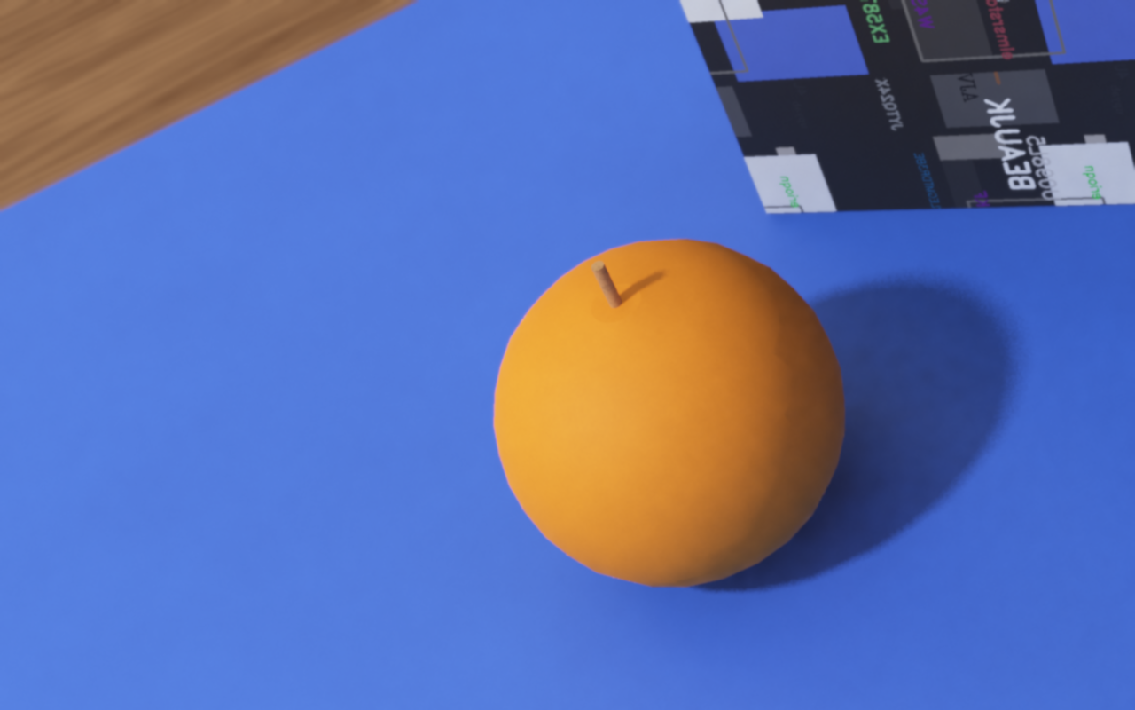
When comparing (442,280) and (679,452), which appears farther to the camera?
(442,280)

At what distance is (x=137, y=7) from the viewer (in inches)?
79.42

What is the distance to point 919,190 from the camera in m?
0.500

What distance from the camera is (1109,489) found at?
43.6cm

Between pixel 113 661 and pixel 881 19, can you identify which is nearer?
pixel 881 19

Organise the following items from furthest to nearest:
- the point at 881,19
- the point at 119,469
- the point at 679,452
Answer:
the point at 119,469
the point at 881,19
the point at 679,452

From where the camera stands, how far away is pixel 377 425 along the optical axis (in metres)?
0.521

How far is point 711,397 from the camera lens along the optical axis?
16.26 inches

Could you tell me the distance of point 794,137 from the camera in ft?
1.638

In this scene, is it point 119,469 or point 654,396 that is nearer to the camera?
point 654,396

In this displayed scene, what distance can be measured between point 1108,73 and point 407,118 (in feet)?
0.672

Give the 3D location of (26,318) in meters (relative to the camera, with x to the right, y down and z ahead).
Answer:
(-0.142, -0.010, 0.596)

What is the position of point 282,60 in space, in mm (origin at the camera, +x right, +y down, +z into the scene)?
(-235, -242, 1879)

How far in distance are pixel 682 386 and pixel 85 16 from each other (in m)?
1.716

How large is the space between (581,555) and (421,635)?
5.5 centimetres

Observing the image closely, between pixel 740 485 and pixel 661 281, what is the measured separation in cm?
4.1

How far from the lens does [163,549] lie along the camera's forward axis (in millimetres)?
518

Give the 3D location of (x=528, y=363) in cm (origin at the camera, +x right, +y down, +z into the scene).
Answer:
(-0.7, 0.2, 43.0)

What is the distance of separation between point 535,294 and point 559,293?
97mm

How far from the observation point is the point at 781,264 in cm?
50.9

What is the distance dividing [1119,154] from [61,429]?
26.1 cm

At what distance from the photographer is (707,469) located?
41.4cm

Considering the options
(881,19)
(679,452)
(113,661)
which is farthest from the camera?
(113,661)
